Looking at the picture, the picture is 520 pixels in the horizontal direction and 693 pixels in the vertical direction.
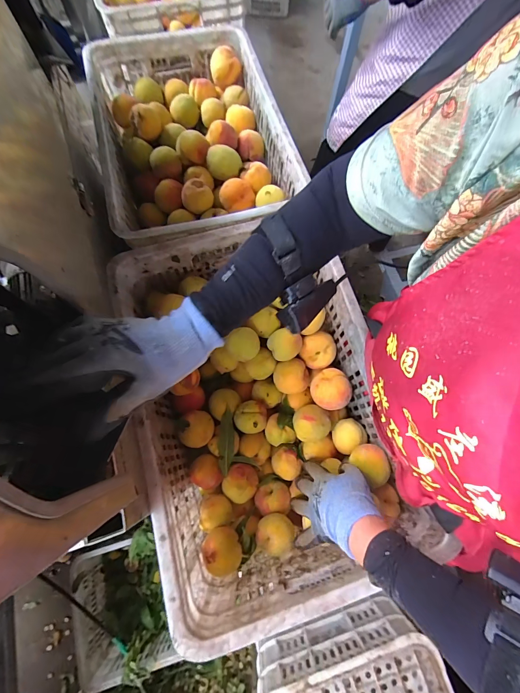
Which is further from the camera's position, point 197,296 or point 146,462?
point 146,462

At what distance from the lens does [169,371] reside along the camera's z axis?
260mm

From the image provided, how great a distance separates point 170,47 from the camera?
0.647 metres

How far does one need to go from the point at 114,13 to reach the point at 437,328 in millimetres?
948

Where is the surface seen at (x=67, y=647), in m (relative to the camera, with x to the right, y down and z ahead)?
(-0.748, 1.174, 1.150)

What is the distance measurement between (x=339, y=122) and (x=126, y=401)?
1.092 meters

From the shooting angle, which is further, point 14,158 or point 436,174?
point 14,158

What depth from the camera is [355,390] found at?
523 millimetres

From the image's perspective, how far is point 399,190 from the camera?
23.2 cm

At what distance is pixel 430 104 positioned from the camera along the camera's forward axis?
204mm

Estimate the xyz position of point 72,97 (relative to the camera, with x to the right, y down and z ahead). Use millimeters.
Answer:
(-371, -493, 583)

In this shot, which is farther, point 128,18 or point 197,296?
point 128,18

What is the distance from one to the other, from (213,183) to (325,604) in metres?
0.742

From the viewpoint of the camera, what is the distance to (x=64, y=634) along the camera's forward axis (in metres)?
1.158

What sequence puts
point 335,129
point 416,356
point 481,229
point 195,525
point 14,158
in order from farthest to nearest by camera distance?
point 335,129 > point 14,158 > point 195,525 > point 416,356 > point 481,229

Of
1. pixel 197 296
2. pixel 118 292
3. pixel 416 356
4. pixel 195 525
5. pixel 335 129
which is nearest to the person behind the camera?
pixel 416 356

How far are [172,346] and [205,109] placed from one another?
0.695 meters

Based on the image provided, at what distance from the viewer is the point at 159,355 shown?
0.821ft

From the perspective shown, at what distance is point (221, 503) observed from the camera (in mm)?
520

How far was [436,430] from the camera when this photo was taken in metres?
0.225

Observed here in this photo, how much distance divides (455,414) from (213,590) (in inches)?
17.17

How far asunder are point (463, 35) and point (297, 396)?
0.969m

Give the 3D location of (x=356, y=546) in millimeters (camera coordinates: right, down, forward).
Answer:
(109, 227, 334)
